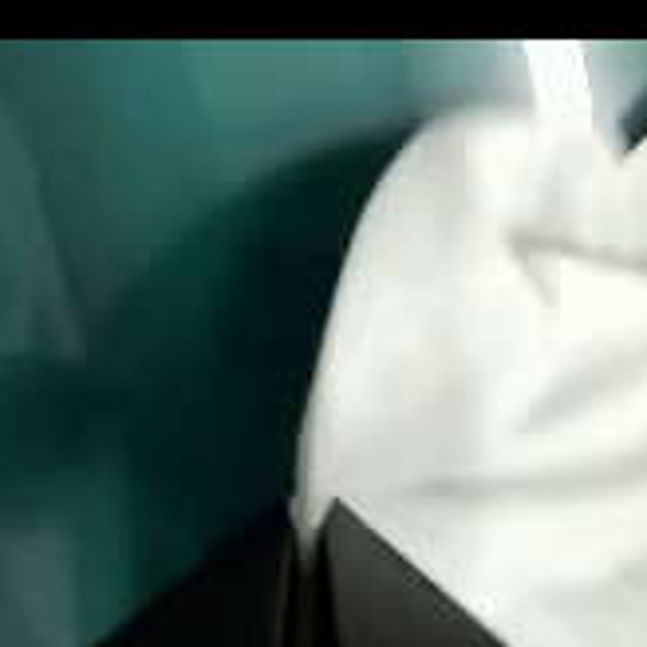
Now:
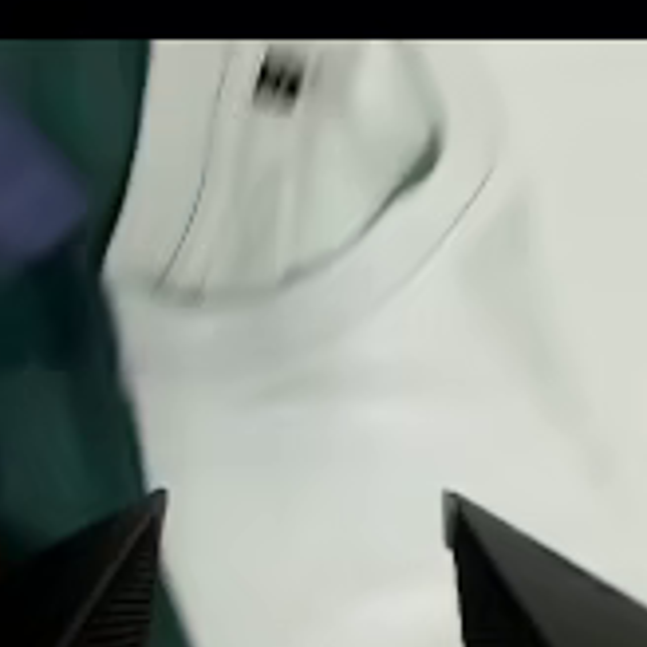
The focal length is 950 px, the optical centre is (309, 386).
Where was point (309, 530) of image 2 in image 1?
out of view
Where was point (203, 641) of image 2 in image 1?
out of view
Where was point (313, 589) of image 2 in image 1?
out of view
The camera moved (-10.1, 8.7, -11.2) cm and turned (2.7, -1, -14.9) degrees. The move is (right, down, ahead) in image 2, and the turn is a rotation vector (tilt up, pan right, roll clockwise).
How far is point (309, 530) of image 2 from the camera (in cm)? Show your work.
In image 1: out of view, so can't triangulate
Estimated depth ≈ 34.6 cm
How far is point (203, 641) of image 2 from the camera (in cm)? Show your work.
In image 1: out of view, so can't triangulate
Estimated depth ≈ 33.6 cm
